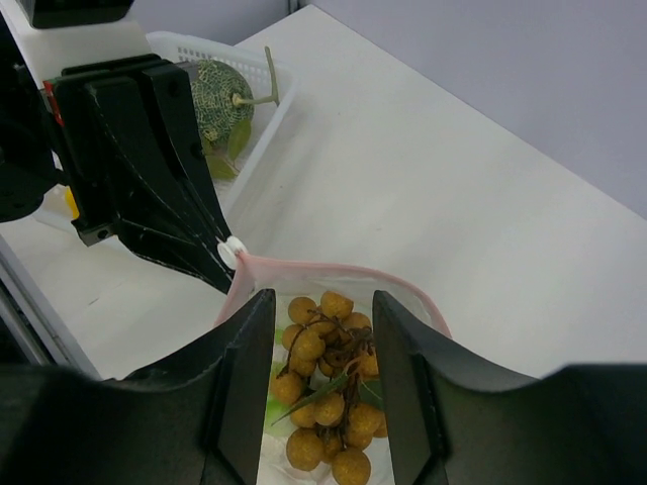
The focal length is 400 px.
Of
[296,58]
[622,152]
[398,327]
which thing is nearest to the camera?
[398,327]

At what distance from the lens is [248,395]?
0.10 m

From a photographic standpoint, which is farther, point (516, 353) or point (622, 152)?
point (622, 152)

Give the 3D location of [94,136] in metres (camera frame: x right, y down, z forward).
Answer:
(-0.116, -0.055, 0.194)

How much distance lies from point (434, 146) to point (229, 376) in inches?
24.86

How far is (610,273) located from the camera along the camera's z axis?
55.4 cm

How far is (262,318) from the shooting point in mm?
118

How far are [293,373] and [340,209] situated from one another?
0.34 meters

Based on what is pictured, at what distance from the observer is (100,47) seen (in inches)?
7.38

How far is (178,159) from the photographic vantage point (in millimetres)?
207

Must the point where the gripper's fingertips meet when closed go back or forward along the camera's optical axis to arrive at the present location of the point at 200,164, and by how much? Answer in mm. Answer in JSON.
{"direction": "forward", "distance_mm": 68}

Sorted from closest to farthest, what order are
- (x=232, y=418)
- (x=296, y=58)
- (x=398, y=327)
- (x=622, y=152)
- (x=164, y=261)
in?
(x=232, y=418)
(x=398, y=327)
(x=164, y=261)
(x=622, y=152)
(x=296, y=58)

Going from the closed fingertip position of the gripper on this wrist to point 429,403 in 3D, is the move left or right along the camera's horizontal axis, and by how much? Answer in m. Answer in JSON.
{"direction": "right", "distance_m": 0.020}

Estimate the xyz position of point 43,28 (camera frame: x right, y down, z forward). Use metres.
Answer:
(-0.124, -0.095, 0.171)

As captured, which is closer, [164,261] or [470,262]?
[164,261]

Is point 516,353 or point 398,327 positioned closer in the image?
point 398,327

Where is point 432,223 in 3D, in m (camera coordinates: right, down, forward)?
(0.154, -0.034, 0.582)

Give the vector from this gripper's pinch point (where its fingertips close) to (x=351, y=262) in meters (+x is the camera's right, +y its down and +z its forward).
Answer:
(0.035, 0.002, 0.400)

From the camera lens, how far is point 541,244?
0.57 meters

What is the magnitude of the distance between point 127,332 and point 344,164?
1.276 feet

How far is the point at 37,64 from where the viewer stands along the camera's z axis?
17.4 centimetres

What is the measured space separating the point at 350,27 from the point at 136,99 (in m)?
0.71

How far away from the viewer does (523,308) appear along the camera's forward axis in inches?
20.71

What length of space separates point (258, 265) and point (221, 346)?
115 millimetres

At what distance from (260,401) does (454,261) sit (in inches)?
19.00

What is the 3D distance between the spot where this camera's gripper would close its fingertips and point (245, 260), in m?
0.07

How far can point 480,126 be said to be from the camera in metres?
0.67
